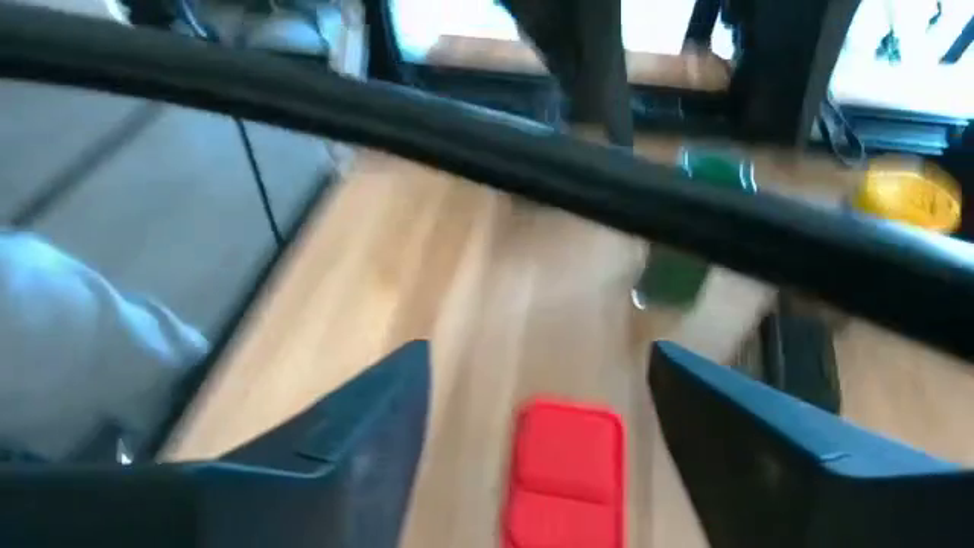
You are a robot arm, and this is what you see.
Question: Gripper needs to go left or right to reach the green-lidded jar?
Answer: Right

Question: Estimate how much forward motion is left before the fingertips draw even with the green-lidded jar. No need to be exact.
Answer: Approximately 8 in

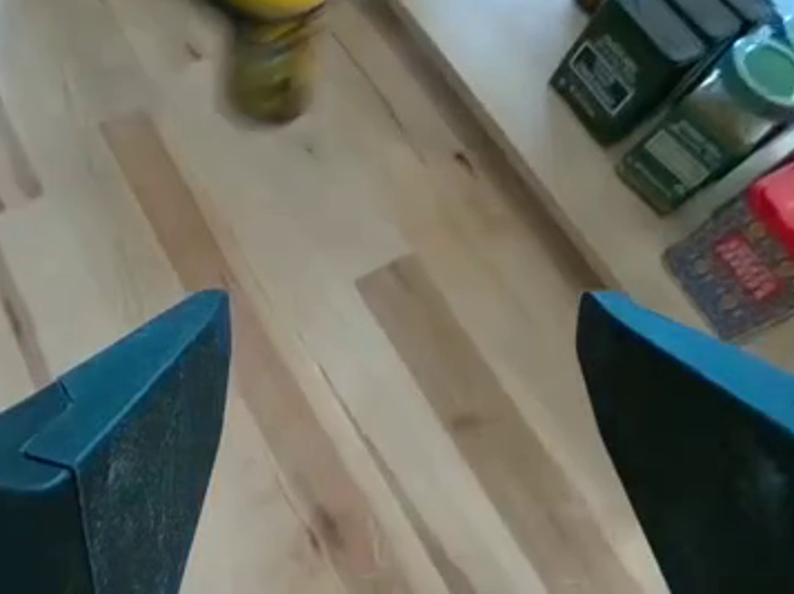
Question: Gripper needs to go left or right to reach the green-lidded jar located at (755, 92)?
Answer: Right

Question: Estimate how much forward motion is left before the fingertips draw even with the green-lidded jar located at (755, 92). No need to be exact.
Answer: Approximately 10 in

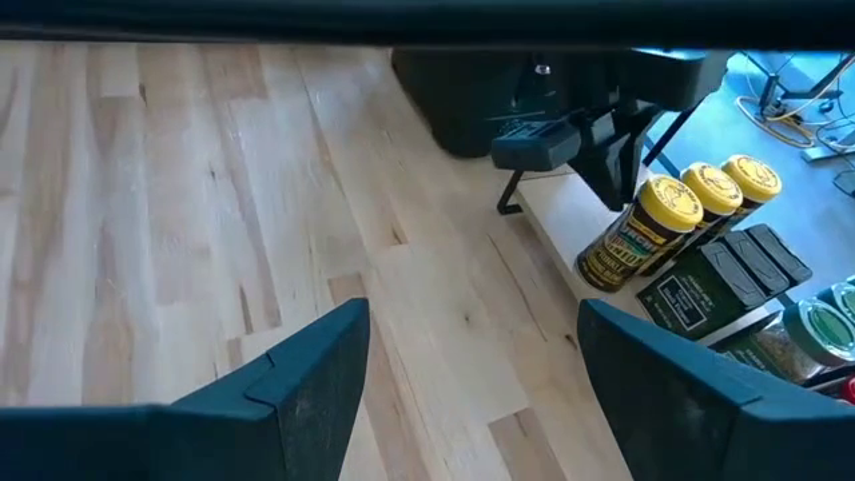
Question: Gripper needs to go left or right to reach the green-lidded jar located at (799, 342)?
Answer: Right

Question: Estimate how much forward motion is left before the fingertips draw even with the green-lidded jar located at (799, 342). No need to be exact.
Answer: Approximately 6 in

